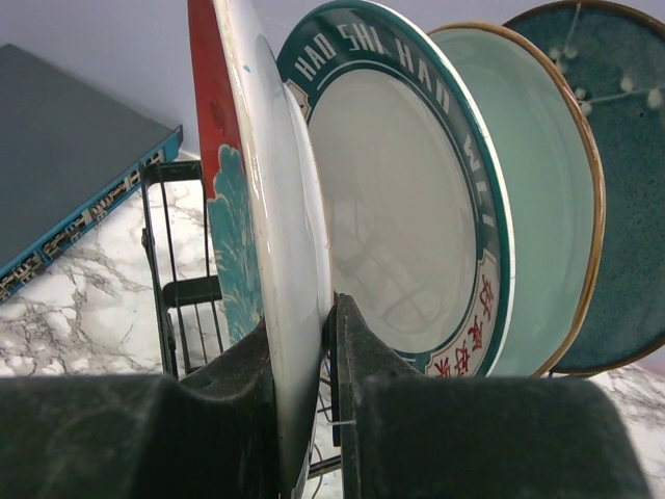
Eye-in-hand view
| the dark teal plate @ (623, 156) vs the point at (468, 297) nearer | point at (468, 297) |
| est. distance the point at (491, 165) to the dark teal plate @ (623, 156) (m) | 0.121 |
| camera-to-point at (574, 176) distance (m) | 0.154 |
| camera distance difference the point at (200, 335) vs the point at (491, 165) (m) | 0.337 |
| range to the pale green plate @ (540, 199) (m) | 0.166 |
